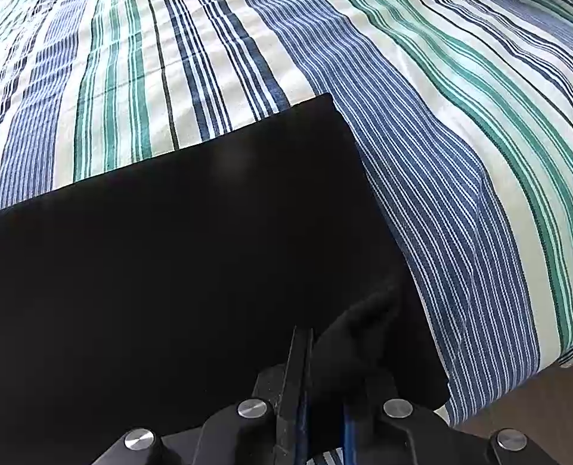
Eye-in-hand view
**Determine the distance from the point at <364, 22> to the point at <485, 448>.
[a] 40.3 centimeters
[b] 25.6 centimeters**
b

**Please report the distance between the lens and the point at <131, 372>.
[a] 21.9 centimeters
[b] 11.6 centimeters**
b

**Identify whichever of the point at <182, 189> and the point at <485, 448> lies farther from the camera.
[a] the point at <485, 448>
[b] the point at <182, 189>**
b

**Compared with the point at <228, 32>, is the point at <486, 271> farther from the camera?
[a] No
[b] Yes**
a

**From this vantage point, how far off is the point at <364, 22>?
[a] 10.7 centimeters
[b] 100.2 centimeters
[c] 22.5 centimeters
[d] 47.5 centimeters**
c

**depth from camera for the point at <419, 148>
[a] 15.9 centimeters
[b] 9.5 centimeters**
a

